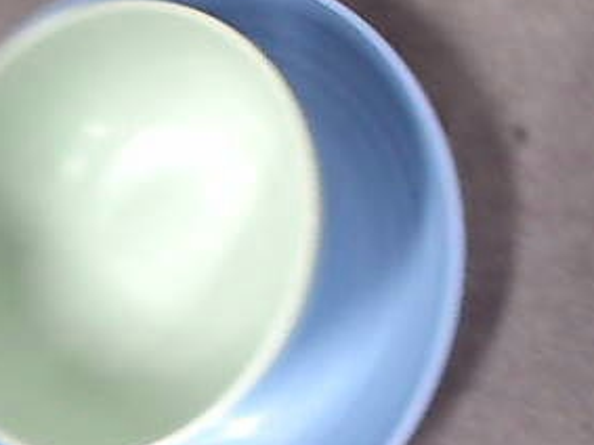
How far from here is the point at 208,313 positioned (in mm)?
310

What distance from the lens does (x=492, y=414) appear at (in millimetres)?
282

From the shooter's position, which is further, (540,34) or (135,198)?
(135,198)

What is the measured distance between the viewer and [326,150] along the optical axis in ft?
1.019

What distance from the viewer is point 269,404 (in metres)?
0.299

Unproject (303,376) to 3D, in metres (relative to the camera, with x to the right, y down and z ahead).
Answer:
(0.002, 0.049, 0.298)

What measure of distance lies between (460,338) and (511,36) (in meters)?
0.092

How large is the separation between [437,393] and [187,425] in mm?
80

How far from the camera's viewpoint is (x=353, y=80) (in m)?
0.299

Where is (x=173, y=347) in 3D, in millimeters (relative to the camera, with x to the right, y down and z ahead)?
(-41, 42, 313)

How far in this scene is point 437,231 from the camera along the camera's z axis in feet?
0.918

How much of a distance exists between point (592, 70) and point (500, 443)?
0.111m

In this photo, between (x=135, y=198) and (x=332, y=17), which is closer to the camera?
(x=332, y=17)

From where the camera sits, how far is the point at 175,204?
322mm

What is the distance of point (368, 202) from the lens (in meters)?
0.302

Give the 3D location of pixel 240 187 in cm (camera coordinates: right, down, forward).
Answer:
(-1.9, -1.1, 31.3)

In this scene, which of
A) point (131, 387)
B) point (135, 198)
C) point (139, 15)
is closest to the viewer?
point (139, 15)

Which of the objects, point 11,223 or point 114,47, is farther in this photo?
point 11,223

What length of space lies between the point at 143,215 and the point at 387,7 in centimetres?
10.5

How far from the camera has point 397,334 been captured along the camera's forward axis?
28.9 cm

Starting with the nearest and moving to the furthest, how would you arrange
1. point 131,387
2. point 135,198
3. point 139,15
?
point 139,15, point 131,387, point 135,198

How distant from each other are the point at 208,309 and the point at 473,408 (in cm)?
8.8
